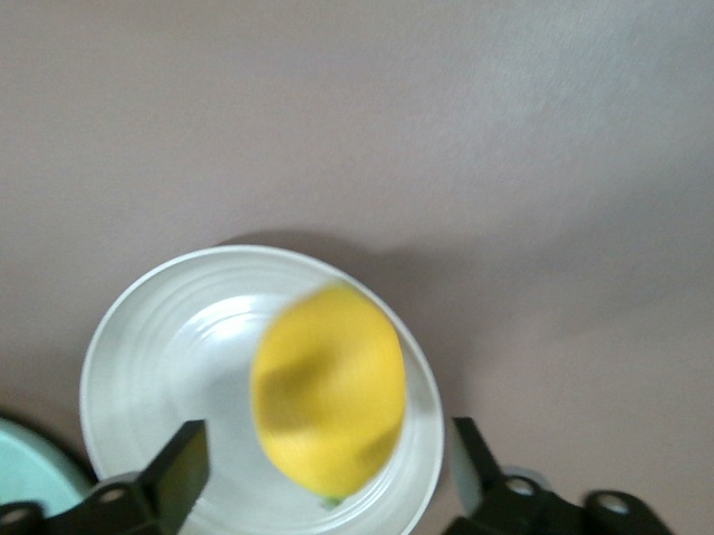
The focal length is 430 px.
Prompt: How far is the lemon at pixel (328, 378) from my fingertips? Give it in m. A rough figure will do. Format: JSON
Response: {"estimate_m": 0.02}

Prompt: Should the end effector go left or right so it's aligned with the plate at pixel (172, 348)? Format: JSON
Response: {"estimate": "left"}

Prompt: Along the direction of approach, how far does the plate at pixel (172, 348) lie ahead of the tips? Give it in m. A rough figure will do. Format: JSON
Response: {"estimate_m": 0.09}

